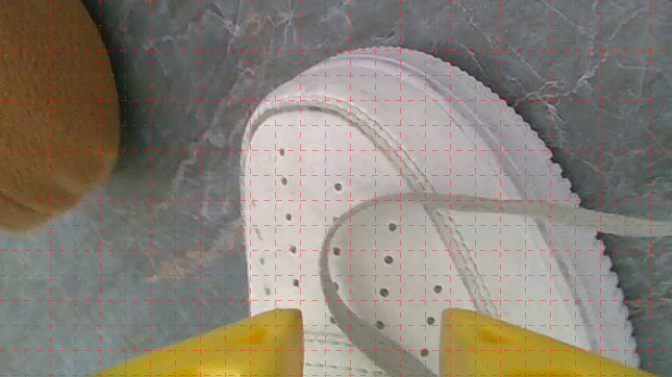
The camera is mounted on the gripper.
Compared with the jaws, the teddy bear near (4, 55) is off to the left.
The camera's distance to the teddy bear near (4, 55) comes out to 7.8 in.
